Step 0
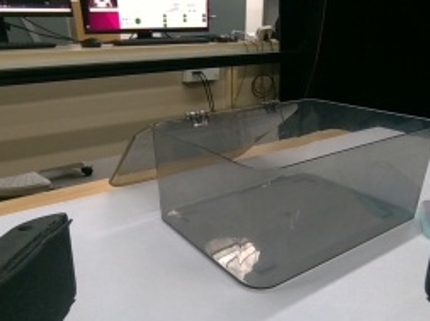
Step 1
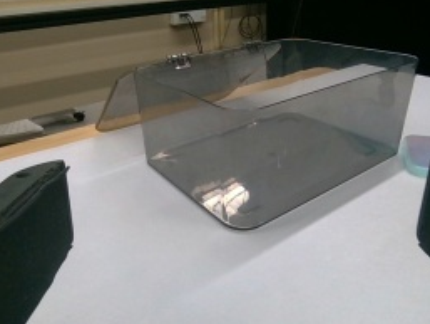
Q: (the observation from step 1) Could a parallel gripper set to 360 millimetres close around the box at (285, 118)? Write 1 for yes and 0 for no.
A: 1
